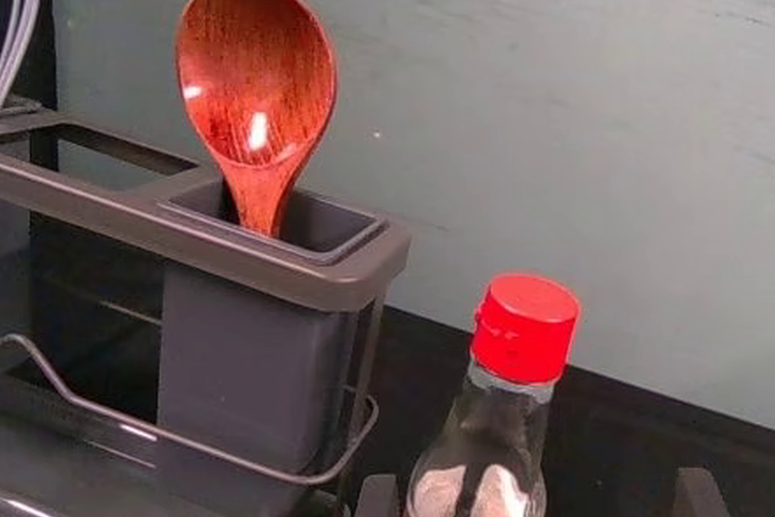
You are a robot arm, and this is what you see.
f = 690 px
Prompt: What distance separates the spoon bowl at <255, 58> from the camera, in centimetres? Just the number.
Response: 24.8

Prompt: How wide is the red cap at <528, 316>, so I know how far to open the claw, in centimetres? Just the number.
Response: 2.9

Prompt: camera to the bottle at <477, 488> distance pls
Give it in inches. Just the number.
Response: 8.6

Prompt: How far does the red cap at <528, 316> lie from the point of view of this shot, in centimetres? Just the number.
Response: 19.8

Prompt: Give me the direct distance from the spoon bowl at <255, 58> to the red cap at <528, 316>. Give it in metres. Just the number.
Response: 0.139

